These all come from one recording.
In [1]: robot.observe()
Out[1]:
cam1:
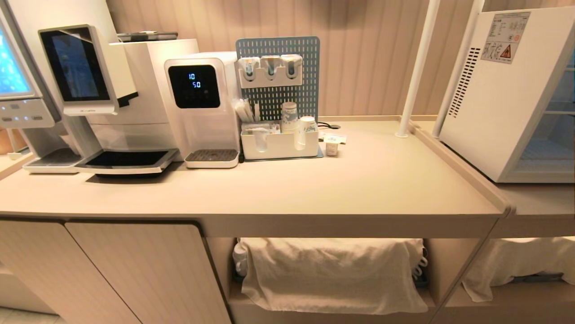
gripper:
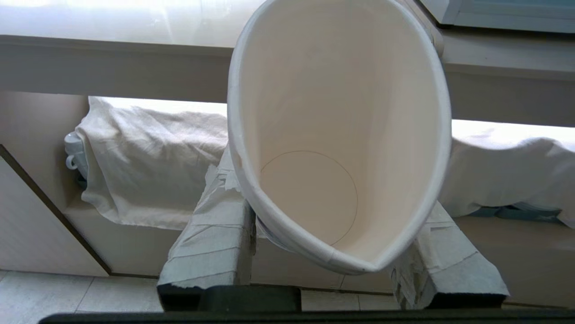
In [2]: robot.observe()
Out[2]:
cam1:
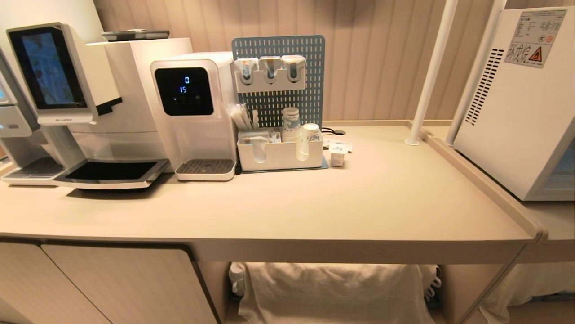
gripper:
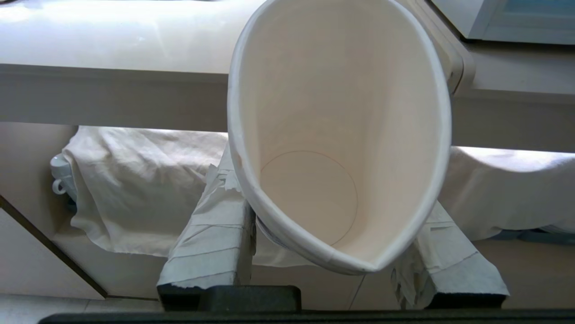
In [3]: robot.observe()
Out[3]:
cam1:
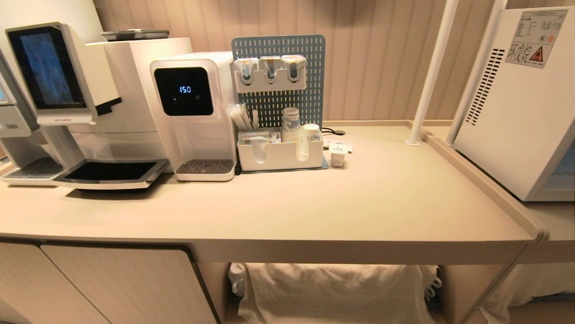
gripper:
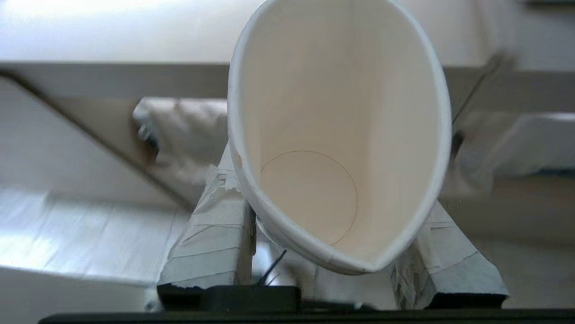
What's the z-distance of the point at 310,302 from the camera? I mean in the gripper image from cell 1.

Estimated at 104.7 centimetres.

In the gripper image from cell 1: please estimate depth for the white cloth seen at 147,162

I'd estimate 77.7 centimetres.

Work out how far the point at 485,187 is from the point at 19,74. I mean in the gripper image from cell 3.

I get 109.4 centimetres.

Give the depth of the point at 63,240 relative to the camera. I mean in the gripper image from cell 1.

Around 87.7 centimetres.

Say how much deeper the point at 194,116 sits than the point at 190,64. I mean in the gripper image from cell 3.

About 38.4 centimetres further away.

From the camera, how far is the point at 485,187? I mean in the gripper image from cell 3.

I'd say 79.3 centimetres.

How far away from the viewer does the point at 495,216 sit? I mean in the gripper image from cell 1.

Roughly 84.1 centimetres from the viewpoint.

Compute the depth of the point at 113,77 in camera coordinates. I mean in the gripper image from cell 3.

Around 50.7 centimetres.

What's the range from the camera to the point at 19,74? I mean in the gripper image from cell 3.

Looks like 53.7 centimetres.

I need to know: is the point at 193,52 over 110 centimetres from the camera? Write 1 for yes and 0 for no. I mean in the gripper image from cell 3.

0

